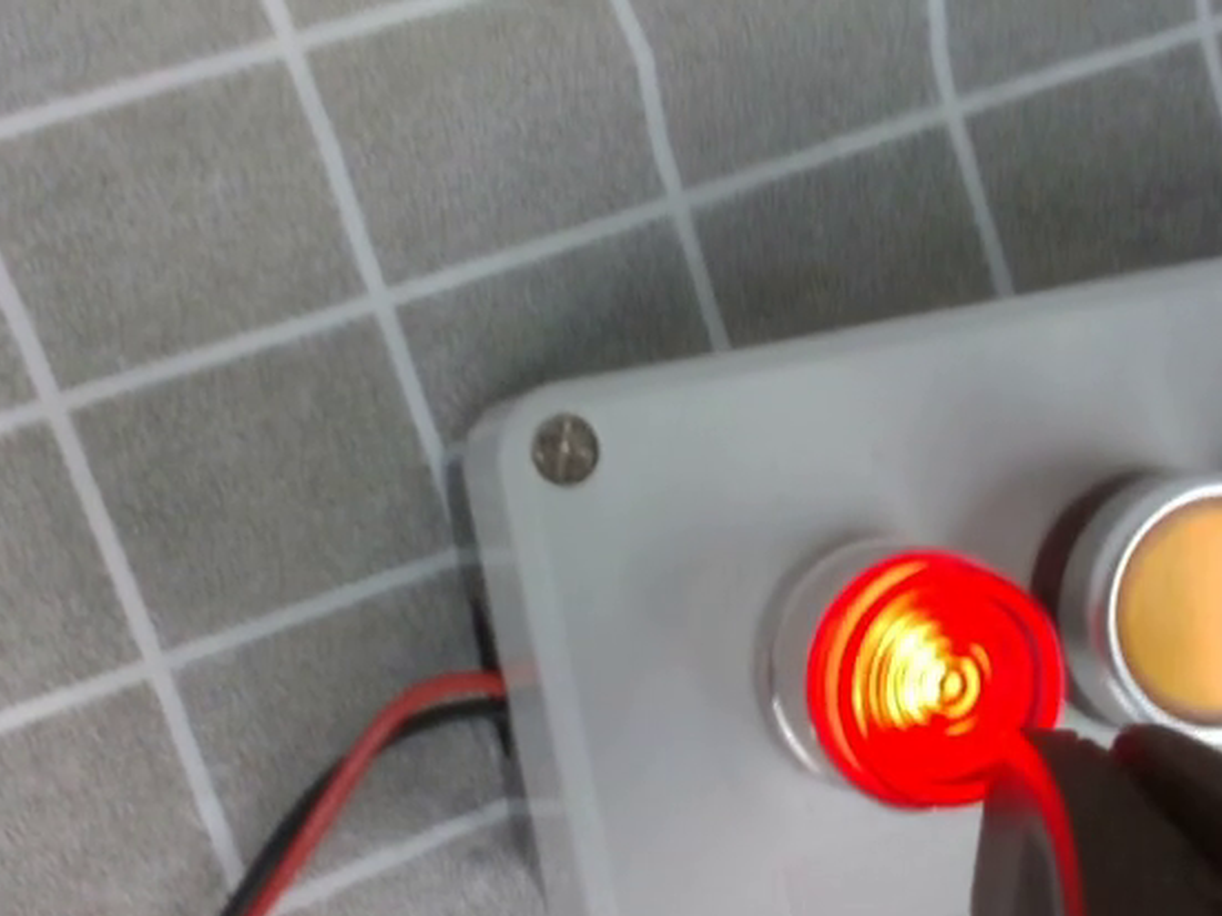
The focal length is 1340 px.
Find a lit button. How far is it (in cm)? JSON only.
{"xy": [928, 677], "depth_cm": 12.8}
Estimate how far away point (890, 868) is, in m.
0.146
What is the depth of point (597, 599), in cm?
13.9
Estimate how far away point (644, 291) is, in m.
0.205
